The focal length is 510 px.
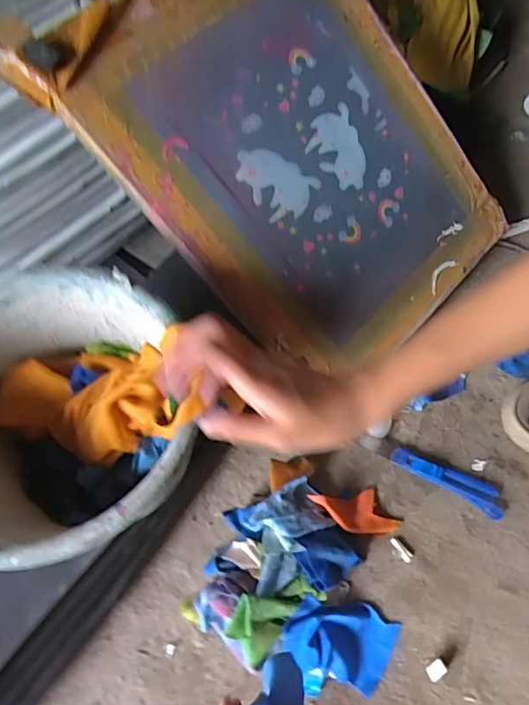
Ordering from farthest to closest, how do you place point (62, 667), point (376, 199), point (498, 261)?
point (498, 261)
point (376, 199)
point (62, 667)

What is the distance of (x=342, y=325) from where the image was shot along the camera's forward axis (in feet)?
1.910

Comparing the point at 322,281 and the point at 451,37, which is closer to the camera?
the point at 322,281

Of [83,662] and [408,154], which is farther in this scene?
[408,154]

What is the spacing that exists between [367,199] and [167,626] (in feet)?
1.714

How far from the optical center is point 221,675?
508mm

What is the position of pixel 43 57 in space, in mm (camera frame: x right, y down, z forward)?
(-188, -258, 490)

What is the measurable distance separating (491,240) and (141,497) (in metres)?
0.546

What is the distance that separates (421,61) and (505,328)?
2.257 feet

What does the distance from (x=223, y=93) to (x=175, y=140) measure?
0.076 meters

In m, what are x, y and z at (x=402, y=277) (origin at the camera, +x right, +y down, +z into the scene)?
(0.176, -0.093, 0.617)

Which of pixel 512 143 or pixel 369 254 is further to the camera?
pixel 512 143

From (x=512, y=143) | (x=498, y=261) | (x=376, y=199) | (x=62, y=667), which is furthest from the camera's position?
(x=512, y=143)

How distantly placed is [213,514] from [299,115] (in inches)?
18.15

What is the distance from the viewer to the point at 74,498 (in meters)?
0.511

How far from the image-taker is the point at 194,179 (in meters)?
0.540

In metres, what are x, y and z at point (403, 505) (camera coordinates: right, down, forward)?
(0.159, 0.171, 0.544)

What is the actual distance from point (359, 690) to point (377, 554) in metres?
0.127

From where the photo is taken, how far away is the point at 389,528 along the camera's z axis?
53.2cm

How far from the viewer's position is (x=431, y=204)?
0.628m

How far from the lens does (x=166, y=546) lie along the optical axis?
57.8 centimetres

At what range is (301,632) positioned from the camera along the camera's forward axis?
485mm

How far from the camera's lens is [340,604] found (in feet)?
1.672
